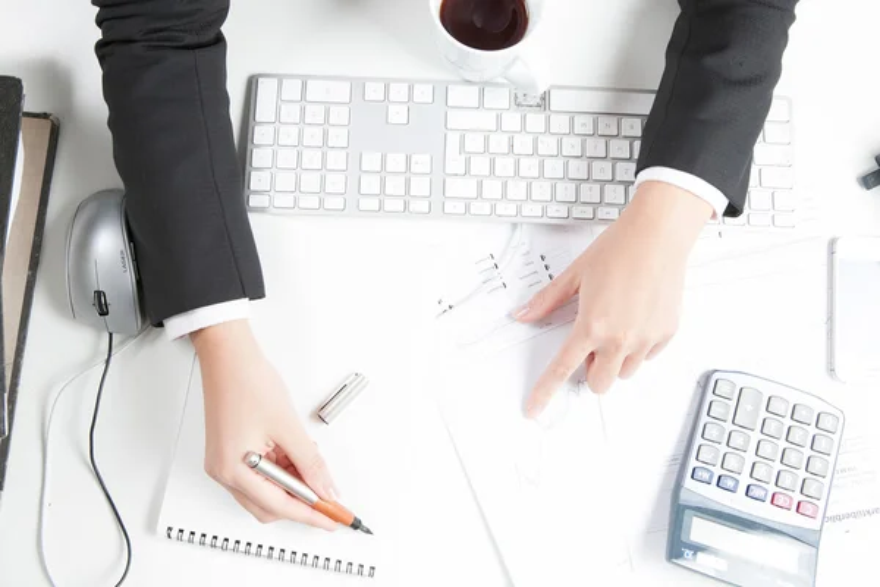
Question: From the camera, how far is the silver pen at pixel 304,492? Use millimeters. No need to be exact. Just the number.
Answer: 835

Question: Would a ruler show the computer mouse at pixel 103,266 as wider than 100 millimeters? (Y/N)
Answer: N

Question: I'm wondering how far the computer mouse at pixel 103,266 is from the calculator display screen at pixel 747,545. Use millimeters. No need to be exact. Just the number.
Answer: 546

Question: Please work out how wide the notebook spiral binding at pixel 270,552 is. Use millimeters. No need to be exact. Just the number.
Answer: 10

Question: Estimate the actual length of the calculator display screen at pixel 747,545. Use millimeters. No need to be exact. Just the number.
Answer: 87

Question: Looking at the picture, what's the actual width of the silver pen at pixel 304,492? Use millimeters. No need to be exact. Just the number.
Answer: 11

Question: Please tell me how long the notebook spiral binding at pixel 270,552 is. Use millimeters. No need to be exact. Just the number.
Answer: 165

